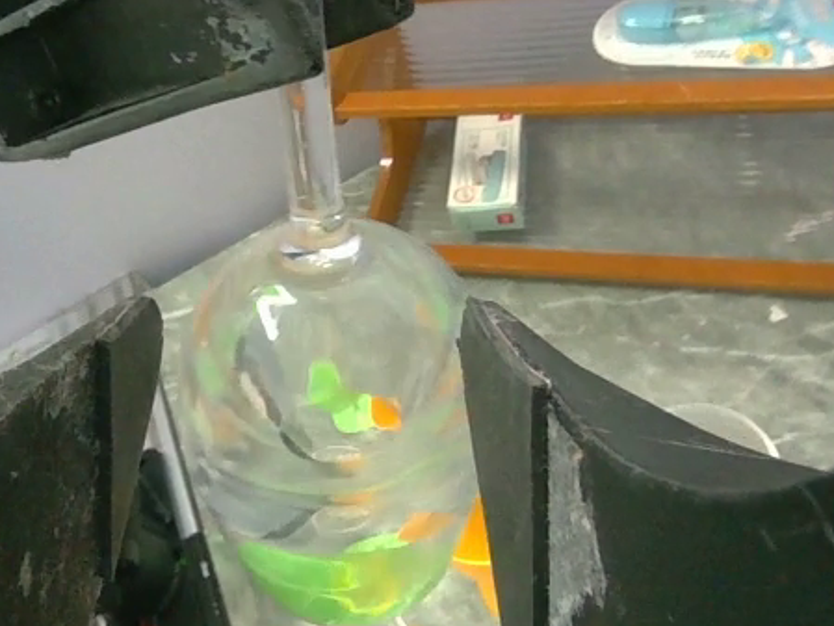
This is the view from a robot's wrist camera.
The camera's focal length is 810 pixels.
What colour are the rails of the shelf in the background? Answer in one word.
Orange

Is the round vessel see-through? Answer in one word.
Yes

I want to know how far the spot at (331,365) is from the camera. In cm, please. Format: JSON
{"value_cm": 14.3}

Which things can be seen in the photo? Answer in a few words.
Gripper jaws, round clear glass vessel, shelf, small box, blister pack

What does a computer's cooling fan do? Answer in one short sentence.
It moves air to carry heat away from the computer's parts.

